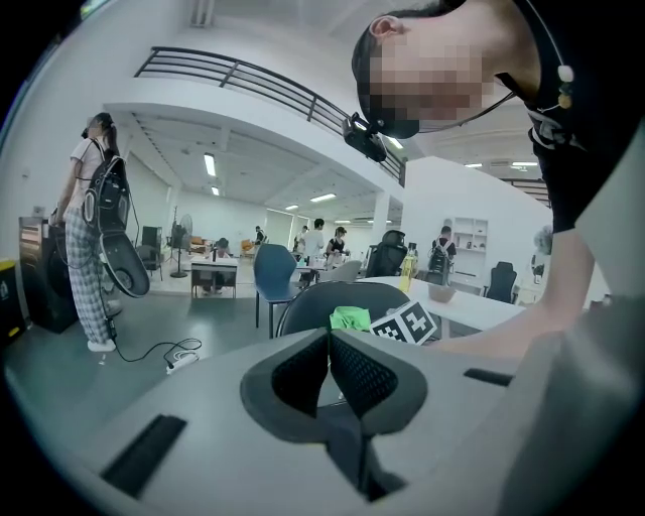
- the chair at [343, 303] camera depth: 0.38 m
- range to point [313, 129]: 1.96 m
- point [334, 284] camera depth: 0.39 m
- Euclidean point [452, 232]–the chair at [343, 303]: 3.37 m
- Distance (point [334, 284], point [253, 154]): 3.42 m
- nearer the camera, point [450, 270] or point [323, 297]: point [323, 297]
